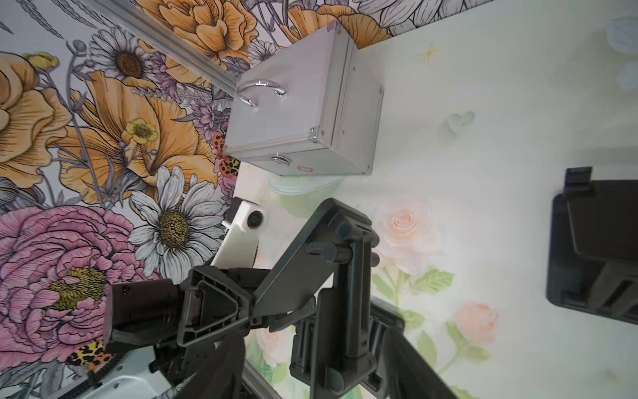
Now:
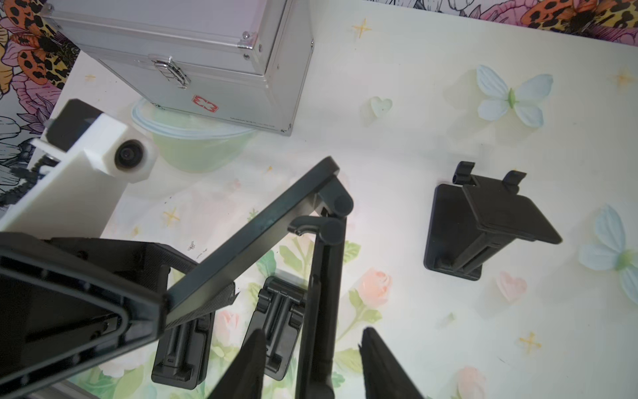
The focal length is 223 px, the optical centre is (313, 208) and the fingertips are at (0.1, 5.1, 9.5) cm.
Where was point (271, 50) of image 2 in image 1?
[334, 126]
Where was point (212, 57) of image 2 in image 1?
[298, 147]
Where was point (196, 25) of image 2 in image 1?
[287, 133]
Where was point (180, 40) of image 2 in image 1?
[281, 144]
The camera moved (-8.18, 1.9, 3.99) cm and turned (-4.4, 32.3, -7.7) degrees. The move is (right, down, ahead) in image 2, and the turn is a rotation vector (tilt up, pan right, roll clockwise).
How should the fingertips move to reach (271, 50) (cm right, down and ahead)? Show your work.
Match in image 1: (334, 126)
Lens distortion: small
With the camera's turn undone = (334, 126) rotated by (4.4, -32.3, 7.7) degrees = (213, 91)
Shift in x = 213 − 271 = -58 px
Pixels from centre = 213 − 313 = -100 px
Depth = (focal length × move right − pixels from centre × move ahead) ÷ shift = (223 × (-8.18) − (-100) × 3.99) ÷ (-58) = (-1824.14 − (-399)) ÷ (-58) = -1425.14 ÷ (-58) = 24.6 cm
Right of the camera ≈ -4.6 cm
Down from the camera ≈ -16.3 cm
From the fingertips = (right, down, depth) − fingertips = (-4.6, -16.3, 24.6) − (0.1, 5.1, 9.5) = (-4.7, -21.4, 15.1) cm
If I closed now, would that point be between the fingertips? no
